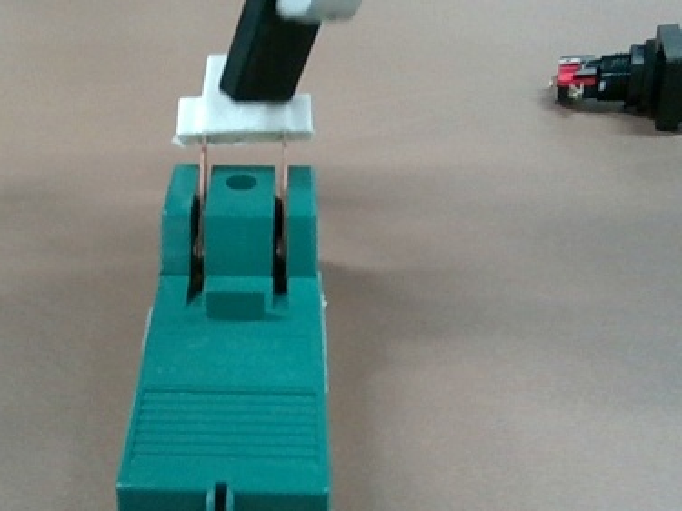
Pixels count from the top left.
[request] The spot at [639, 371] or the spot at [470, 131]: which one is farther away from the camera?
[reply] the spot at [470, 131]
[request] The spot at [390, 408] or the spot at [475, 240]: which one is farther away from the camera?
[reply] the spot at [475, 240]
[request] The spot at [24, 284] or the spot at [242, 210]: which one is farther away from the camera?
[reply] the spot at [24, 284]
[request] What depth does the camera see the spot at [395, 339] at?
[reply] 21.9 centimeters
